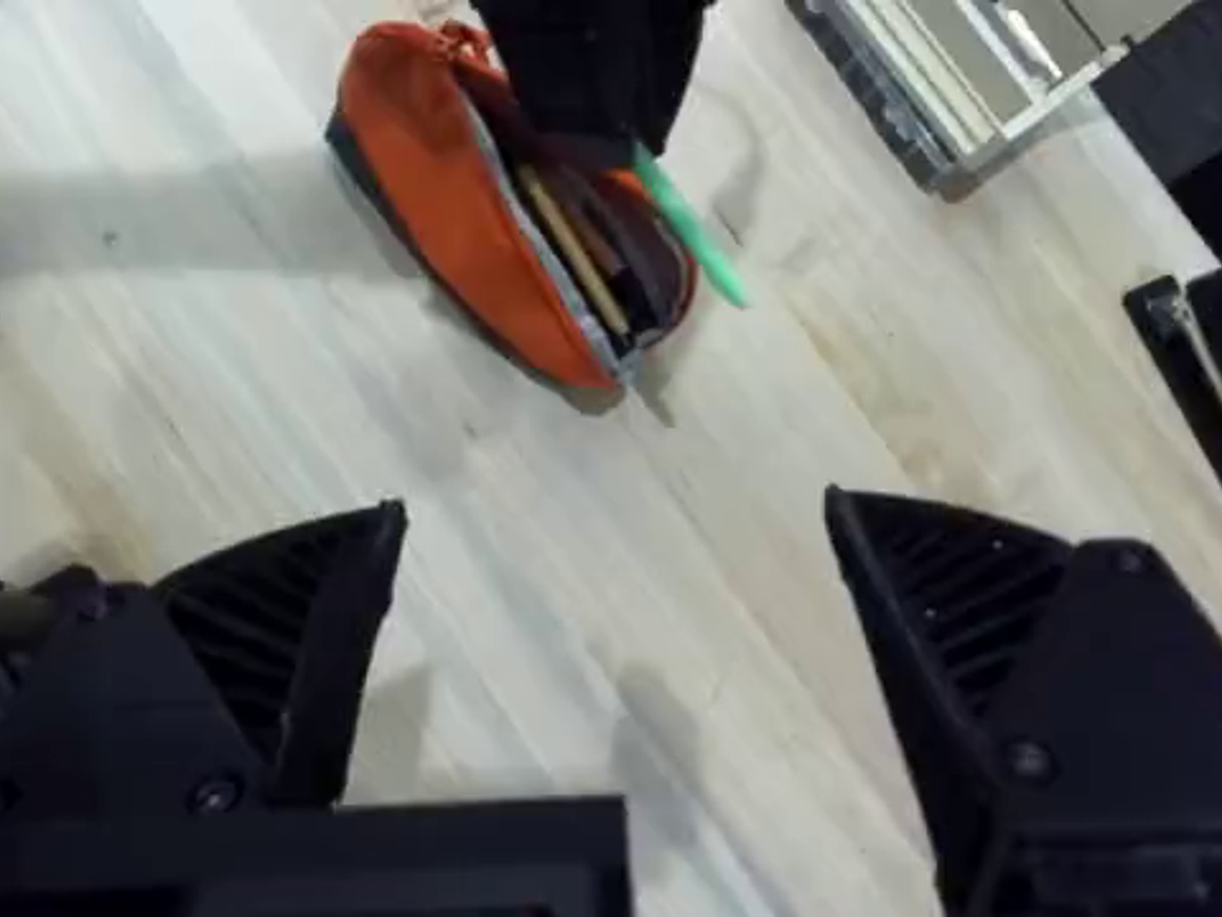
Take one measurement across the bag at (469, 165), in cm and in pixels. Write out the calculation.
Actual size ≈ 22.2 cm
Opposite edges: (352, 52), (652, 342)
Size in pixels = √((652 - 352)² + (342 - 52)²) = 417 px
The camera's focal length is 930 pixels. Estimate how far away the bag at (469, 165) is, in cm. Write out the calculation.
Distance from the camera = focal length · actual size / size in pixels = 930 · 22.2 / 417 = 49.5 cm
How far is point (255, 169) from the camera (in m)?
0.53
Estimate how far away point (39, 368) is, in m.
0.48
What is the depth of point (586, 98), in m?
0.32
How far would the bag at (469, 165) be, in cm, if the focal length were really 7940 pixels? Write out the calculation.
Distance from the camera = focal length · actual size / size in pixels = 7940 · 22.2 / 417 = 422.7 cm
